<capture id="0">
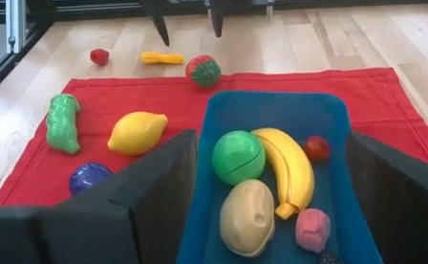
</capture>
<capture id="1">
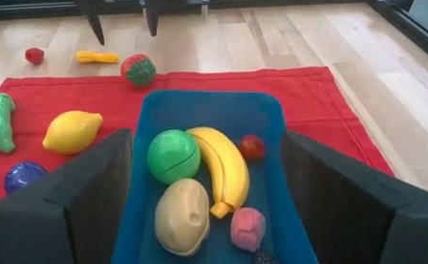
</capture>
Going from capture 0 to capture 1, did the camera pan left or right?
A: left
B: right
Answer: B
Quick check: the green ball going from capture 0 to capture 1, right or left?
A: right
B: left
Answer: B
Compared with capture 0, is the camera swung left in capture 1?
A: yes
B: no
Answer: B
